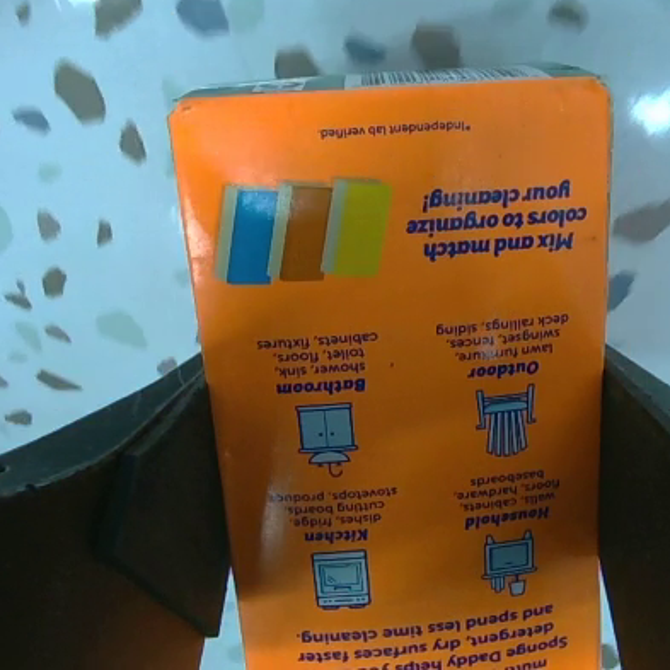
What's the straight-line gap from fingertip to the orange pack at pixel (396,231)? (in cm)
=> approx. 5.1 cm
